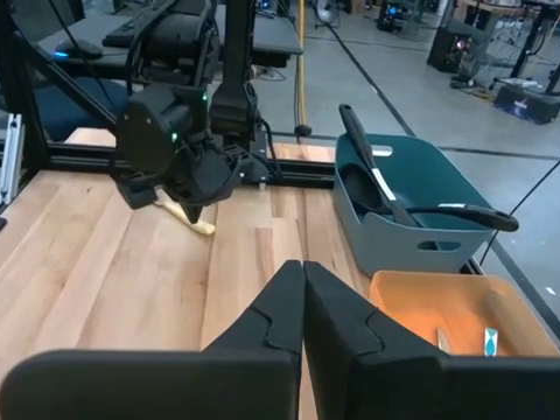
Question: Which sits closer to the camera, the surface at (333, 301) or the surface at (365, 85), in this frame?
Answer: The surface at (333, 301).

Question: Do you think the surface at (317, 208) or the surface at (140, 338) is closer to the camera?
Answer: The surface at (140, 338).

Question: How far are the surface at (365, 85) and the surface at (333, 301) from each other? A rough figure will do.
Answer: About 4.4 m.

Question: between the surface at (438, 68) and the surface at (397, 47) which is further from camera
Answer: The surface at (397, 47).

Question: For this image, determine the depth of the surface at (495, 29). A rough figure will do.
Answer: About 4.5 m.

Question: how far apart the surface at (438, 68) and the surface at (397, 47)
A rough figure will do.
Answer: About 1.0 m.

